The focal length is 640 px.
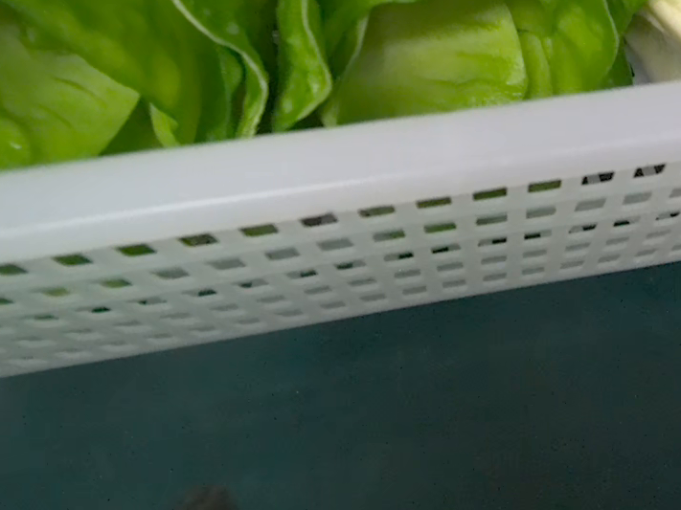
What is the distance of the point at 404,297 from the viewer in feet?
0.626

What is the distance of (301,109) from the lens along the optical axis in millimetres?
160

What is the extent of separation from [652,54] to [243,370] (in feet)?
0.504

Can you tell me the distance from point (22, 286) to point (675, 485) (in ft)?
0.509

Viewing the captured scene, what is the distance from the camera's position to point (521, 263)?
17.6cm

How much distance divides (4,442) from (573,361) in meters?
0.153

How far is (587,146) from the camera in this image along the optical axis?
109 millimetres

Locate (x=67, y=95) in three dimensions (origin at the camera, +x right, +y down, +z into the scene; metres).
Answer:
(-0.061, -0.037, 0.176)

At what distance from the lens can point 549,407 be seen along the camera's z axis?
17.9 centimetres

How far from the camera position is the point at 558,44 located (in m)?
0.165

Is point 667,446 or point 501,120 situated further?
point 667,446

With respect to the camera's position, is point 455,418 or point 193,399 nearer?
point 455,418

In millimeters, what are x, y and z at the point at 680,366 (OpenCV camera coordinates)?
(98, 32, 174)

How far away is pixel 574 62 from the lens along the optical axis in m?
0.166

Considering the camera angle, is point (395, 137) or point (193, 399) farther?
point (193, 399)

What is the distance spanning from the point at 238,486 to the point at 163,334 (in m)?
0.043

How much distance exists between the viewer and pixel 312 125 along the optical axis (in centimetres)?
17.2

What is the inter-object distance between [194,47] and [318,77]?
0.033m

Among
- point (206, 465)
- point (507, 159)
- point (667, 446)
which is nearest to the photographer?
point (507, 159)

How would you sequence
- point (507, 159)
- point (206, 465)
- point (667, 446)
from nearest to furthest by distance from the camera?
point (507, 159) < point (667, 446) < point (206, 465)

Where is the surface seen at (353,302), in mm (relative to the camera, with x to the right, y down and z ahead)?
(6, 12, 190)

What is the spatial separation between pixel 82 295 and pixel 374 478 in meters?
0.080

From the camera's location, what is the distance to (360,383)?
0.196m
